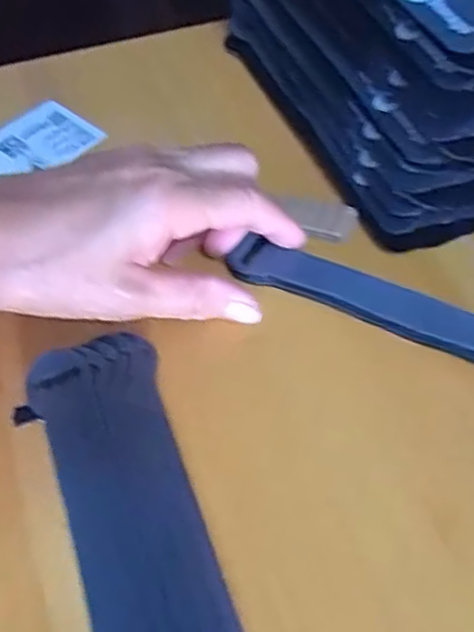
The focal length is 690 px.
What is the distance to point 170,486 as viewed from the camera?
254 mm

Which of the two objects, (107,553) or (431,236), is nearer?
(107,553)

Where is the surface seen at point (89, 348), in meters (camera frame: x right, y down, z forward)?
(-0.060, 0.013, 0.280)

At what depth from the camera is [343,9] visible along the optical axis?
314mm

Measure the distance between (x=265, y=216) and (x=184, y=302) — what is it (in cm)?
5.0

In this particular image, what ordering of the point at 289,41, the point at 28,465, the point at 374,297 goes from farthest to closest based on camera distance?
the point at 289,41, the point at 374,297, the point at 28,465

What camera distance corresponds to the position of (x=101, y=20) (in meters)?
0.536

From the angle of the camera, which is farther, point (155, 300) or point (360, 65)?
point (360, 65)

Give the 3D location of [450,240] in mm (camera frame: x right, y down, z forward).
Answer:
(101, -36, 325)

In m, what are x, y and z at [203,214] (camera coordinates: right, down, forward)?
(-0.013, -0.039, 0.265)

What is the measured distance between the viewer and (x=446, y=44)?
26.0 cm

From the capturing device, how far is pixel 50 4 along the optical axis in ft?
1.743

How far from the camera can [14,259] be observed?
241mm

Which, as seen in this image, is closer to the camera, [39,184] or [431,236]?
[39,184]

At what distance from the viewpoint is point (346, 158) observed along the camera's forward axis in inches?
13.44

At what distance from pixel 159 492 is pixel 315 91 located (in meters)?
0.218

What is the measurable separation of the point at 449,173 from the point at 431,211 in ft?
0.063

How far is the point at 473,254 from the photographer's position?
0.324m

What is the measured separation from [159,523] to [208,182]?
0.130 meters

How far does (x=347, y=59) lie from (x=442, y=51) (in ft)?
0.229

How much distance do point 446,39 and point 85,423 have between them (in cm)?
20.2

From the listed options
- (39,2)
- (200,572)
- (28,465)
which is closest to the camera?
(200,572)

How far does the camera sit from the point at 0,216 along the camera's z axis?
242 millimetres
